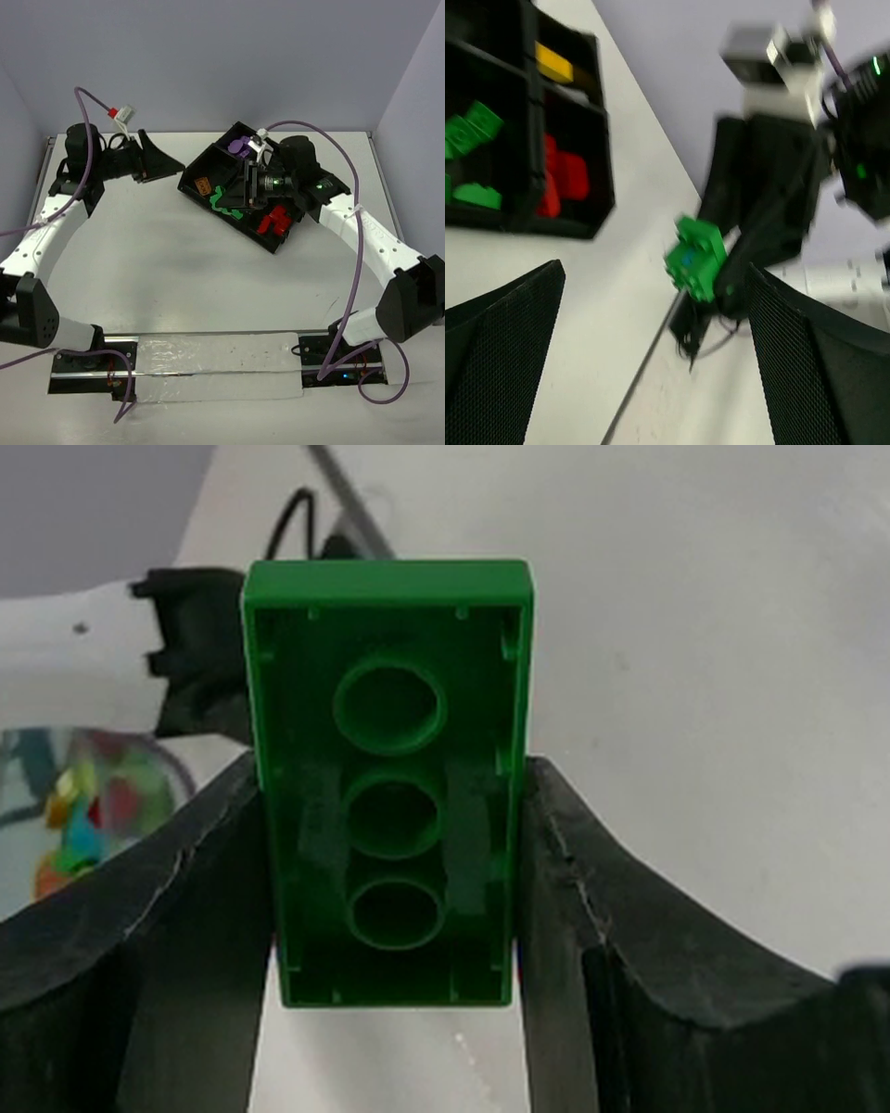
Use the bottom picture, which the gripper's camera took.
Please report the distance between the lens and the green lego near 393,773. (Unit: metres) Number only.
0.128
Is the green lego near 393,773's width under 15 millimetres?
no
